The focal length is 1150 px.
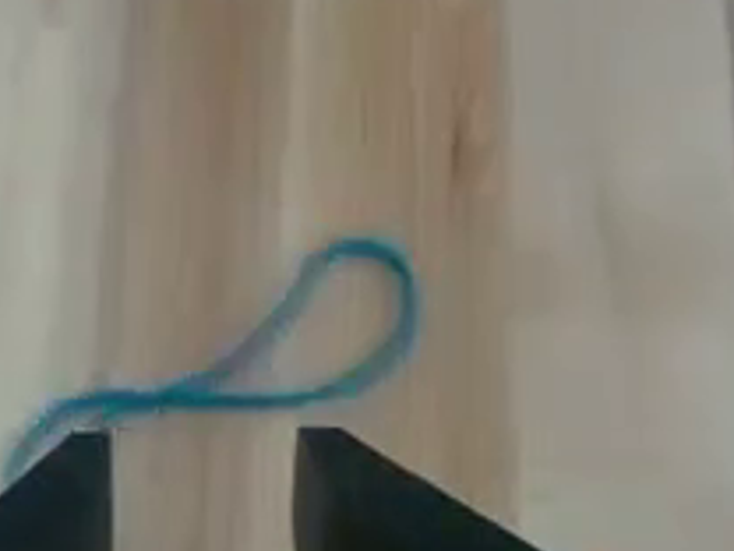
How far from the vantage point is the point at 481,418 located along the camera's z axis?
21.8 cm

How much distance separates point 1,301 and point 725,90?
149 millimetres

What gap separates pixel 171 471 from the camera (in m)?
0.206

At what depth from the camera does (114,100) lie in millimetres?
228

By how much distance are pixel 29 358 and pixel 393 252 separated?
7.2 cm

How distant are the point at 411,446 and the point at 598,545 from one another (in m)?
0.036

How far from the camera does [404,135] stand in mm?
234

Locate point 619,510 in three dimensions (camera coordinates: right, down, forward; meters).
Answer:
(0.043, 0.042, 0.216)

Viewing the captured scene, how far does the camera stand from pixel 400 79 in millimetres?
238

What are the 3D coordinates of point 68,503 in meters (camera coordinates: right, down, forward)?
(-0.023, 0.017, 0.084)

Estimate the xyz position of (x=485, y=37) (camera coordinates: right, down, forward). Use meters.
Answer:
(0.023, -0.048, 0.244)

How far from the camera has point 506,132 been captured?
9.36 inches

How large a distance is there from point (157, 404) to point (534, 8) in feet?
0.371

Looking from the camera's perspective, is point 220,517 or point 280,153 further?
point 280,153

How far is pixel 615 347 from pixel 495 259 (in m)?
0.027

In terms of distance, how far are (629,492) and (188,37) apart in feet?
0.399

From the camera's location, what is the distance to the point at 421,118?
0.236m

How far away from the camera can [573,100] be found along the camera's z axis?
24.2 cm

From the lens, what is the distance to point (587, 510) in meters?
0.215
